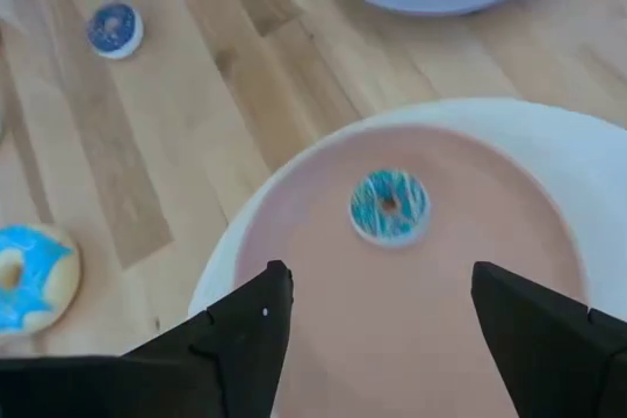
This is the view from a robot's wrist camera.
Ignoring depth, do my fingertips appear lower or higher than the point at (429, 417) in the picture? higher
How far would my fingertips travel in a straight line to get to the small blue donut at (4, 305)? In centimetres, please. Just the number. 29.1
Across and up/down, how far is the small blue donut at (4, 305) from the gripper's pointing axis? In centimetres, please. 24.6 left / 9.5 down
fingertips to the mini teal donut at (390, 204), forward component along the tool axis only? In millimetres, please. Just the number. 117
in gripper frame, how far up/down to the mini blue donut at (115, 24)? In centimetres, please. 9.5 up
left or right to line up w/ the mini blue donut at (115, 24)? left
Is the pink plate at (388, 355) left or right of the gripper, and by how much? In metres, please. 0.016 right
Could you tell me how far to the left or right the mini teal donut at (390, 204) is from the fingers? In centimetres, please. 1.7 right
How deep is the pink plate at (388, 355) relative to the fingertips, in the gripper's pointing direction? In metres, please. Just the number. 0.082
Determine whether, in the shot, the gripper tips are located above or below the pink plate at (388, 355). above
